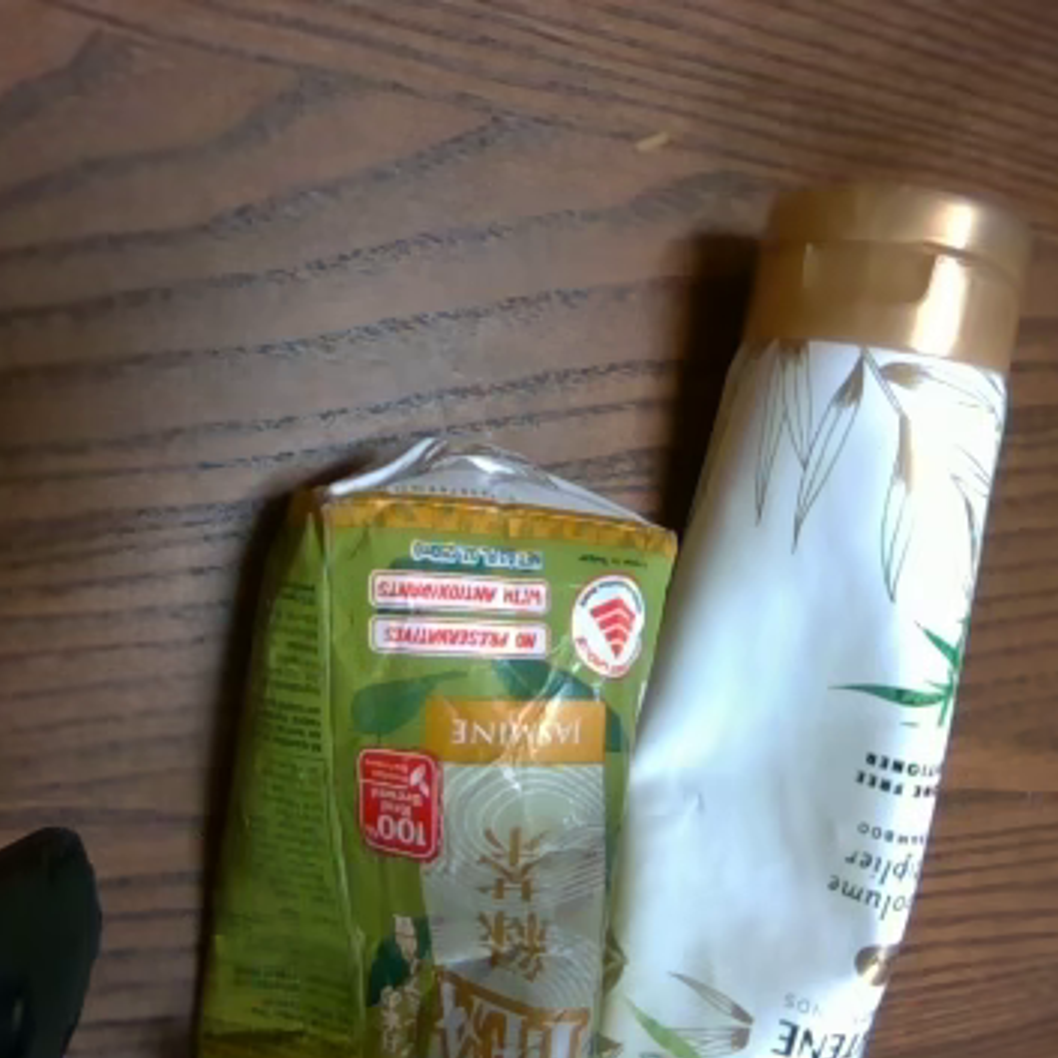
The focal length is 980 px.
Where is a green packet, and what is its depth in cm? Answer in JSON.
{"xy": [463, 579], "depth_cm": 13.1}
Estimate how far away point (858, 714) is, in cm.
16.1
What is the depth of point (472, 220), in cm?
17.6
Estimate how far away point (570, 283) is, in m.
0.184
